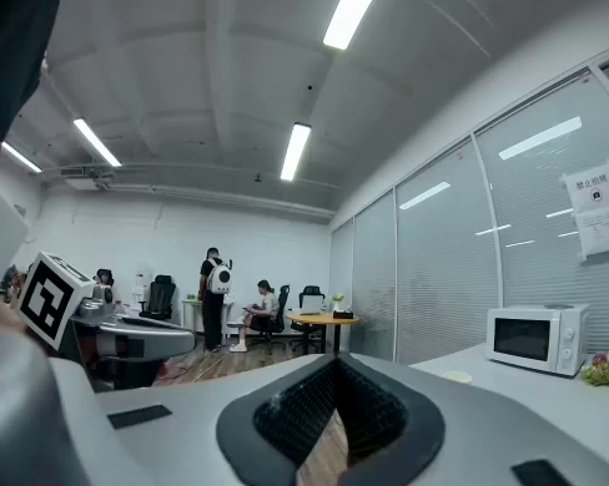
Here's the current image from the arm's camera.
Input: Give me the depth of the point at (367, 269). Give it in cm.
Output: 242.9 cm
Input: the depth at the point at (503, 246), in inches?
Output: 31.2 in
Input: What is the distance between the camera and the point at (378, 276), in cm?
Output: 215.6 cm
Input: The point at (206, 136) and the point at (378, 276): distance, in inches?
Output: 151.8 in
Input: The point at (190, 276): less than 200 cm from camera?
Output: No
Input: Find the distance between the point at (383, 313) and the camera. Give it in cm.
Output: 192.4 cm
